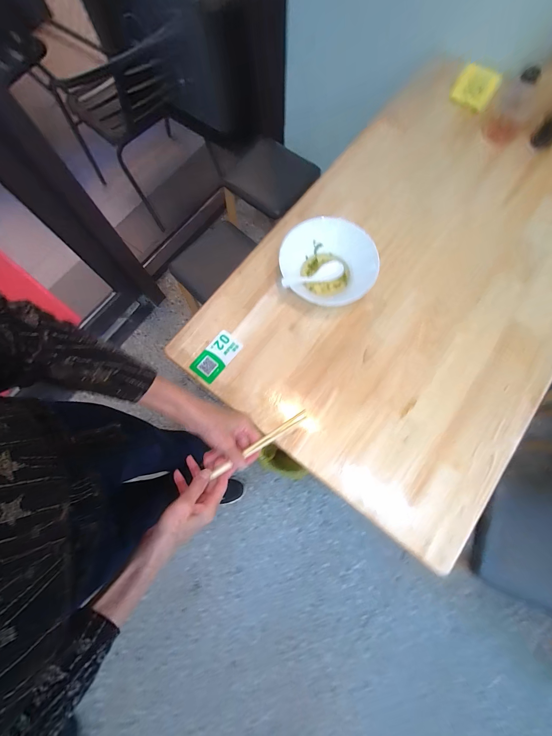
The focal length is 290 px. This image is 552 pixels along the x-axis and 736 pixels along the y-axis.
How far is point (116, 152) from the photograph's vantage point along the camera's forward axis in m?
1.32

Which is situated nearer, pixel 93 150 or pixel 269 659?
pixel 269 659

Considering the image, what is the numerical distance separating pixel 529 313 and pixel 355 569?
107.5cm

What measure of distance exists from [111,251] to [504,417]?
1357mm

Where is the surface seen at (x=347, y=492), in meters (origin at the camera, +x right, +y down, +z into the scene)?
(0.133, 0.233, 0.542)

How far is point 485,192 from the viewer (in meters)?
0.74

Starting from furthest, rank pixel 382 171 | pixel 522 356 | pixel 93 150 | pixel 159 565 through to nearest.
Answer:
pixel 93 150 > pixel 382 171 > pixel 522 356 > pixel 159 565

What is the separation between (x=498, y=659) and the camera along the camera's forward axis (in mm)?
1061

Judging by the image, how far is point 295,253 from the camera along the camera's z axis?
0.62m

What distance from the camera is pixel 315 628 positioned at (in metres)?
1.09

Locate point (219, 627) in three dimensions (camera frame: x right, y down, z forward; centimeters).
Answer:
(-21.2, 97.2, 108.9)

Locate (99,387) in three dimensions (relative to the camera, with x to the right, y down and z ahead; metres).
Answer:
(-0.237, 0.026, 0.391)

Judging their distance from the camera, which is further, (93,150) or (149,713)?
(93,150)

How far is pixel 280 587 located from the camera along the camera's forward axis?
44.33 inches

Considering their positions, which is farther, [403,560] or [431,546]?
[403,560]

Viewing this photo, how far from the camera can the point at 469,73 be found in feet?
2.48

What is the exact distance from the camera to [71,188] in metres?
0.89

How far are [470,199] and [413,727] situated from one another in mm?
1714

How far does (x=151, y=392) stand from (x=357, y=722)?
4.672 ft

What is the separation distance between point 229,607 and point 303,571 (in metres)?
0.30

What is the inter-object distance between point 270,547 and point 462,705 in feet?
2.77

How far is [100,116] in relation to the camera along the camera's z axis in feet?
4.09

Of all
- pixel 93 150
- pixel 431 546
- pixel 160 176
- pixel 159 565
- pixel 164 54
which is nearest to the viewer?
pixel 159 565
